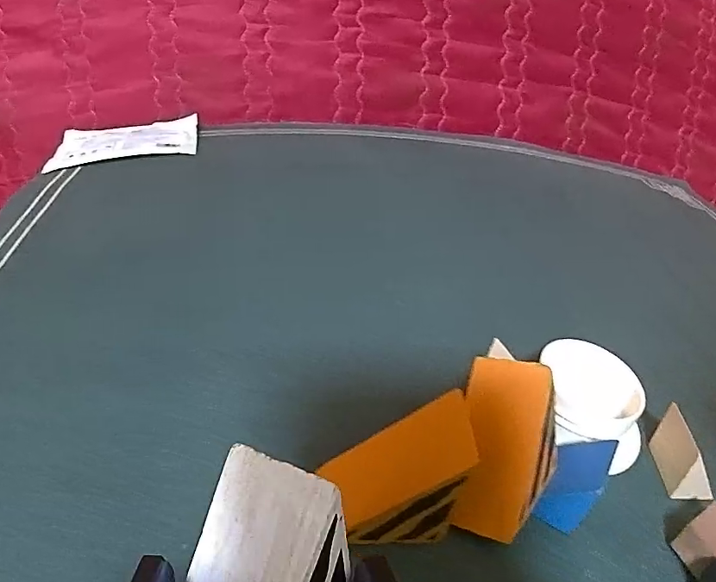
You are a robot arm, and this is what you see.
Of the two, the spot at pixel column 146, row 242 and the spot at pixel column 294, row 197, which one is farther back? spot at pixel column 294, row 197
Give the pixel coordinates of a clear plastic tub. Clear plastic tub not found.
the depth at the spot at pixel column 35, row 447 (cm)? Round it. 17
Which object, the teal mat at column 93, row 359 or the spot at pixel column 347, row 126, has more distance to the camera? spot at pixel column 347, row 126
